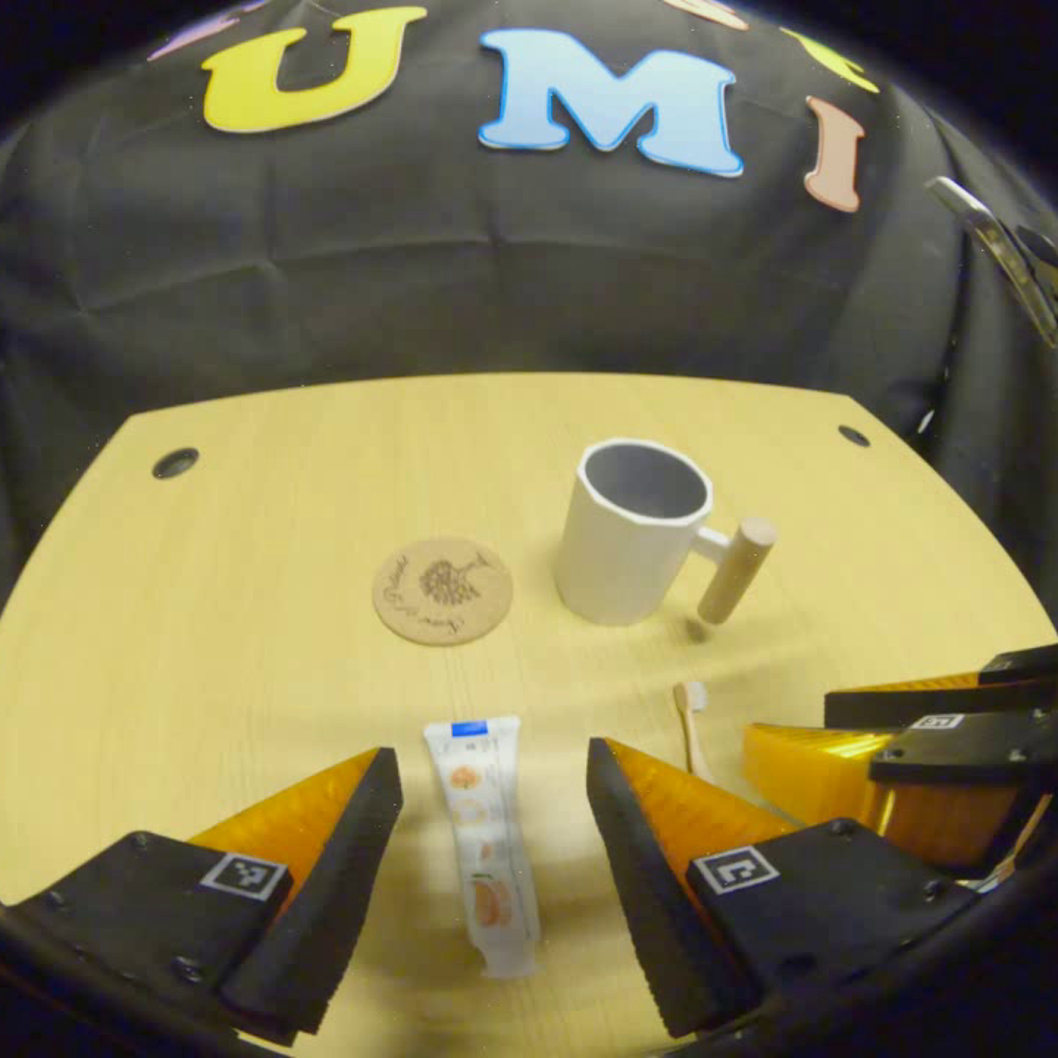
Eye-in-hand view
Sliding the toothpaste tube over to the white cup would move it in the image in this vertical direction: up.
The way the toothpaste tube must go, vertically in the frame, to land at the round cork coaster at pixel 443,591 is up.
Relative to the white cup, the round cork coaster at pixel 443,591 is on the left in the image.
